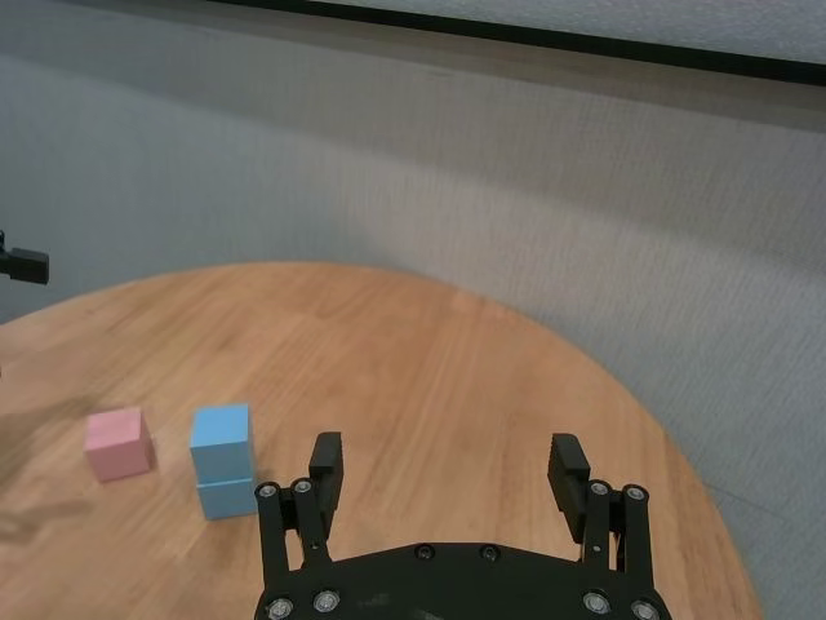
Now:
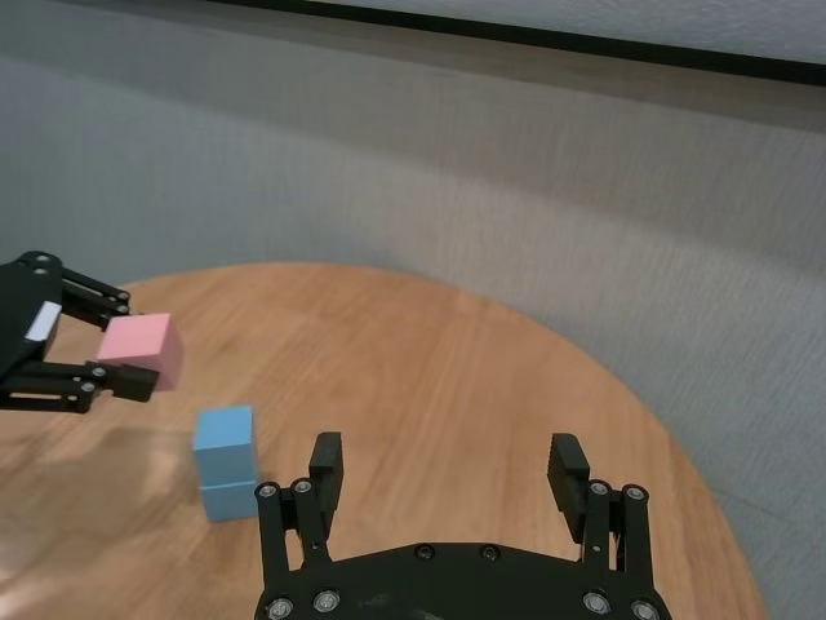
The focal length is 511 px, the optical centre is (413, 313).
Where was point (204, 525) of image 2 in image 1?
[201, 522]
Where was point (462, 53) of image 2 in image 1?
[458, 52]
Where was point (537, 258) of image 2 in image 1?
[533, 257]
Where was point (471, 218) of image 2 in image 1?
[468, 217]
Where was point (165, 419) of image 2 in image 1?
[162, 417]
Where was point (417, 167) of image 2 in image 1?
[414, 166]
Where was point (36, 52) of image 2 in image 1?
[32, 51]
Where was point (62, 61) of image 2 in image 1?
[58, 60]
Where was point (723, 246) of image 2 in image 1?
[718, 244]
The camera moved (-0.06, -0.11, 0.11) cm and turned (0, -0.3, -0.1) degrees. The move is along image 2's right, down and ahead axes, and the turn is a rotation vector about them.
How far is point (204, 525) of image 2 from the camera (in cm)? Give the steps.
In image 1: (201, 522)
Lens distortion: small
Without the rotation = (201, 522) rotated by (0, 0.3, 0.1) degrees = (204, 521)
Disparity in y = 521 - 525 = -4 px, too small to triangulate
Depth ≈ 29.0 cm
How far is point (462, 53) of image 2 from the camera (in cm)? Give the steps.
In image 1: (458, 52)
Lens distortion: small
Without the rotation = (458, 52) rotated by (0, 0.3, 0.1) degrees = (461, 52)
Disparity in x = 461 - 462 = -1 px, too small to triangulate
Depth ≈ 42.3 cm
